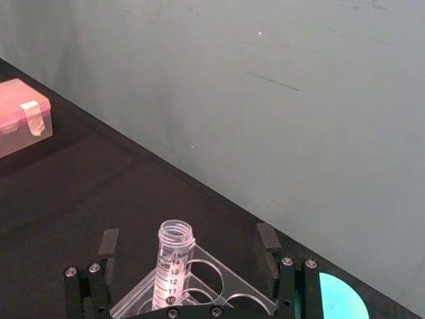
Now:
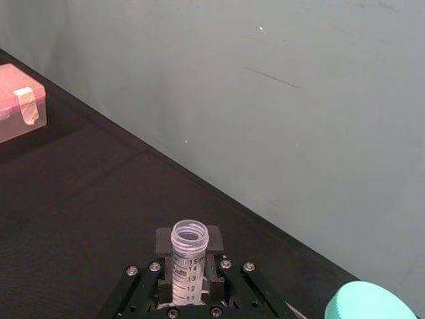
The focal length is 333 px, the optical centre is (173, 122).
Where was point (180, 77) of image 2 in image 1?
[183, 84]
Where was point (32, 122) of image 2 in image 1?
[38, 133]
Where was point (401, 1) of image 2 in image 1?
[394, 2]
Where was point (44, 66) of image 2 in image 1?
[52, 77]
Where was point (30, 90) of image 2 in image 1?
[36, 103]
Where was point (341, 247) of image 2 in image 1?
[349, 247]
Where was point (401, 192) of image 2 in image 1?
[405, 190]
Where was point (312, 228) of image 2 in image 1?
[319, 229]
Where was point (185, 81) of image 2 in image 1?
[188, 87]
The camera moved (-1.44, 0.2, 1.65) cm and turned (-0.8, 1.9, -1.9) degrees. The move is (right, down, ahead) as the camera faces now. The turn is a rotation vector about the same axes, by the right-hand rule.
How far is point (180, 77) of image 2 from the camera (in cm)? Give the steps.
Same point in image 1: (183, 84)
Lens distortion: small
Without the rotation = (183, 84) rotated by (0.8, -1.9, 1.9) degrees = (173, 79)
Disparity in x = 173 - 180 = -7 px, too small to triangulate
Estimated depth ~ 80.1 cm
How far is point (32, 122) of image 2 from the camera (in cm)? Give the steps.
Same point in image 1: (38, 133)
Lens distortion: small
Without the rotation = (38, 133) rotated by (0.8, -1.9, 1.9) degrees = (25, 124)
Disparity in x = 25 - 32 = -7 px, too small to triangulate
Estimated depth ~ 39.5 cm
